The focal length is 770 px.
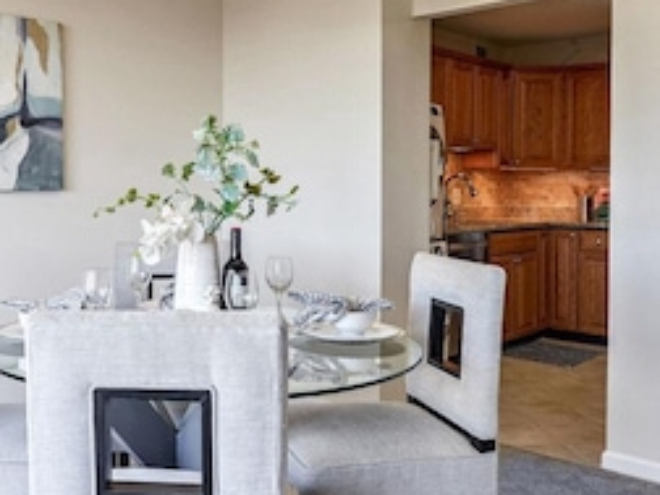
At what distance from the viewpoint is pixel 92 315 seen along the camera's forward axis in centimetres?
137

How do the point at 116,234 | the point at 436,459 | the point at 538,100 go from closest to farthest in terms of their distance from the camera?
the point at 436,459 < the point at 116,234 < the point at 538,100

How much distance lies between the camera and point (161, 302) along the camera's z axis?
2561mm

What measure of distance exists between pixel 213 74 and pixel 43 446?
11.0 ft

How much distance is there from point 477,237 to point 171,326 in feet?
14.3

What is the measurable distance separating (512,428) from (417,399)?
5.59 feet

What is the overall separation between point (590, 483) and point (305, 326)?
170cm

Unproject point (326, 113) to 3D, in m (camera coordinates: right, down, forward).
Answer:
(-0.04, -0.71, 4.10)

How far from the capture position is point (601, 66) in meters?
6.27

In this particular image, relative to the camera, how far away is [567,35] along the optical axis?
6.55 metres

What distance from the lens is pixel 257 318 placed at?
141cm

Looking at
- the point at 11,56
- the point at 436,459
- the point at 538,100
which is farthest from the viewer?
the point at 538,100

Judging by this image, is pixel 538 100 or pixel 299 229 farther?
pixel 538 100

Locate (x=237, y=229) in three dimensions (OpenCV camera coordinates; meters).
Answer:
(-0.29, -0.06, 2.29)

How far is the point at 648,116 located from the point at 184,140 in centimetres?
226

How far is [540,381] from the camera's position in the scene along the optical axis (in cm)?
510

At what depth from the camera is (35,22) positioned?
3.45m

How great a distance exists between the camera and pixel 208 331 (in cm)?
139

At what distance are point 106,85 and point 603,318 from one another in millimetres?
4068

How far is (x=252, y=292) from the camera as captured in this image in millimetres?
2599

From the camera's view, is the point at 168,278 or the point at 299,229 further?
the point at 299,229

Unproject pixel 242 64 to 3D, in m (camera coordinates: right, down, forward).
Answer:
(-0.53, -1.08, 4.45)

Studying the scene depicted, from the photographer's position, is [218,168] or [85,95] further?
[85,95]
